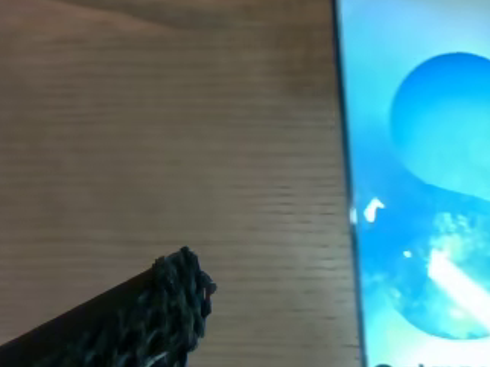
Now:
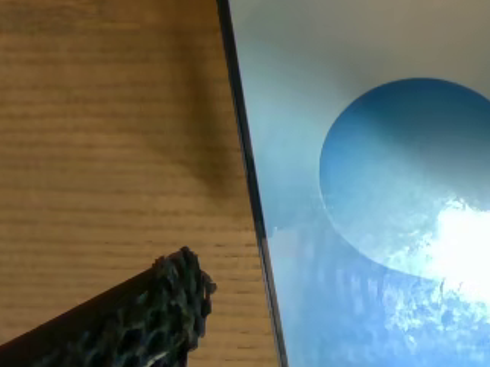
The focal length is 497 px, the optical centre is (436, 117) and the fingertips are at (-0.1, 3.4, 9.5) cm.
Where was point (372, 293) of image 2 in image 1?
[422, 206]
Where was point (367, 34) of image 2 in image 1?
[426, 25]
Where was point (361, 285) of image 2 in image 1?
[415, 200]
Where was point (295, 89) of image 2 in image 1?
[379, 61]
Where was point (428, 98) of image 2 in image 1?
[461, 65]
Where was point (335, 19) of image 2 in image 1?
[406, 16]
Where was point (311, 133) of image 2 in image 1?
[386, 91]
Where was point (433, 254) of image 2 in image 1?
[463, 174]
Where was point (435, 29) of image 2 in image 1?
[468, 22]
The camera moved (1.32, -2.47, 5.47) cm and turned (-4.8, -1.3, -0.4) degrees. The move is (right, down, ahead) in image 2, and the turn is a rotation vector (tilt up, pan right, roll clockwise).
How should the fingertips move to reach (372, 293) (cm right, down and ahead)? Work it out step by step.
In image 1: (422, 206)
Lens distortion: small
Corrected for the turn = (422, 206) rotated by (4.8, 1.3, 0.4) degrees = (433, 163)
Disparity in y = 163 - 293 = -130 px
Pixels from centre = 163 - 117 = 46 px
Depth = (focal length · move down - pixels from centre · move ahead) / disparity = (497 · (-2.47) - 46 · 5.47) / (-130) = (-1227.59 - 251.62) / (-130) = -1479.21 / (-130) = 11.4 cm
Right of the camera = (x - centre x) · depth / focal length = (372 - 436) · 11.4 / 497 = -1.5 cm
Down from the camera = (y - centre y) · depth / focal length = (293 - 117) · 11.4 / 497 = 4.0 cm
Offset = (right, down, depth) - fingertips = (-1.5, 4.0, 11.4) - (-0.1, 3.4, 9.5) = (-1.4, 0.6, 1.9) cm
Between the fingers? maybe
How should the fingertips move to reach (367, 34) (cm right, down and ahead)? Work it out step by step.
In image 1: (426, 25)
Lens distortion: small
Corrected for the turn = (426, 25) rotated by (4.8, 1.3, 0.4) degrees = (438, -19)
Disparity in x = 438 - 367 = 71 px
Pixels from centre = 438 - 436 = 2 px
Depth = (focal length · move right - pixels from centre · move ahead) / disparity = (497 · 1.32 - 2 · 5.47) / 71 = (656.04 - 10.94) / 71 = 645.1 / 71 = 9.1 cm
Right of the camera = (x - centre x) · depth / focal length = (367 - 436) · 9.1 / 497 = -1.3 cm
Down from the camera = (y - centre y) · depth / focal length = (34 - 117) · 9.1 / 497 = -1.5 cm
Offset = (right, down, depth) - fingertips = (-1.3, -1.5, 9.1) - (-0.1, 3.4, 9.5) = (-1.2, -4.9, -0.4) cm
Between the fingers? no
